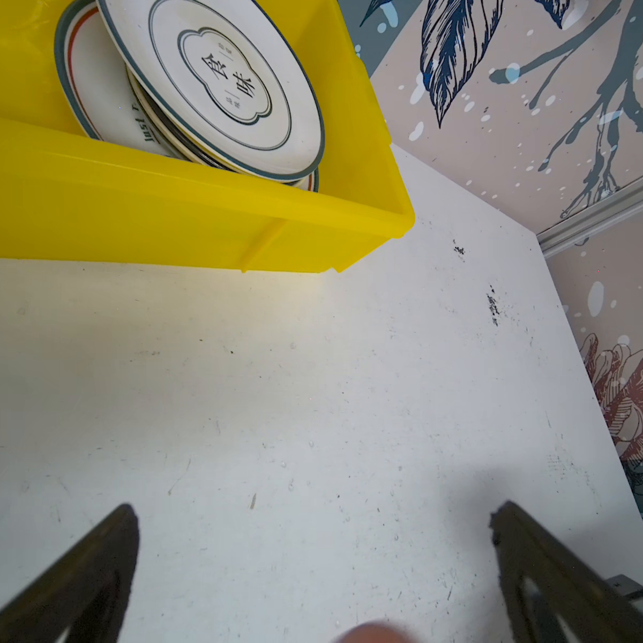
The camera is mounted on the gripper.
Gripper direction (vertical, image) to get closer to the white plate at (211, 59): up.
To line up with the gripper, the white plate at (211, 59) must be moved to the right in this image.
